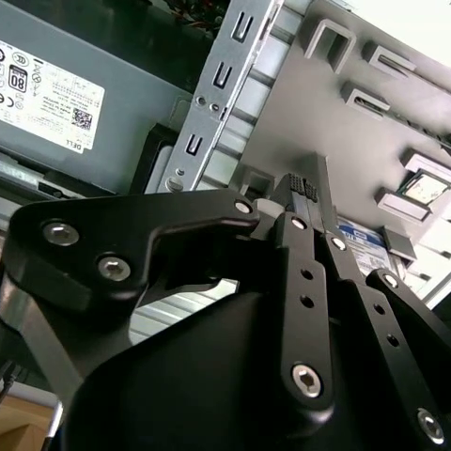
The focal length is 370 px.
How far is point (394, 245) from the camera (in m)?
0.383
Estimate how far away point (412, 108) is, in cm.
33.5
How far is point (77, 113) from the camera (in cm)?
19.6
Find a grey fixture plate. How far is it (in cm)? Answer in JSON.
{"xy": [305, 117], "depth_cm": 34.5}
